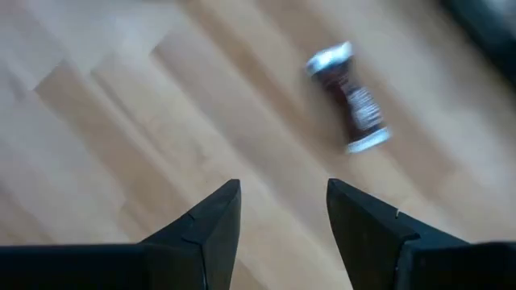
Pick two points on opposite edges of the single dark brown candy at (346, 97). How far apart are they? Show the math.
Real span ≈ 8.4 cm
Edge pixels: (325, 48), (368, 147)
Span in pixels = √((368 - 325)² + (147 - 48)²) = 108 px
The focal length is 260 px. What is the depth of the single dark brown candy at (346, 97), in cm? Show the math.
Depth = focal length · real span / span in pixels = 260 · 8.4 / 108 = 20.2 cm
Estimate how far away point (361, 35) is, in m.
0.200
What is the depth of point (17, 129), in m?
0.216
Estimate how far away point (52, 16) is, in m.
0.207
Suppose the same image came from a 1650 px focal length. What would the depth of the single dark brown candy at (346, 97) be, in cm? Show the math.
Depth = focal length · real span / span in pixels = 1650 · 8.4 / 108 = 128.3 cm
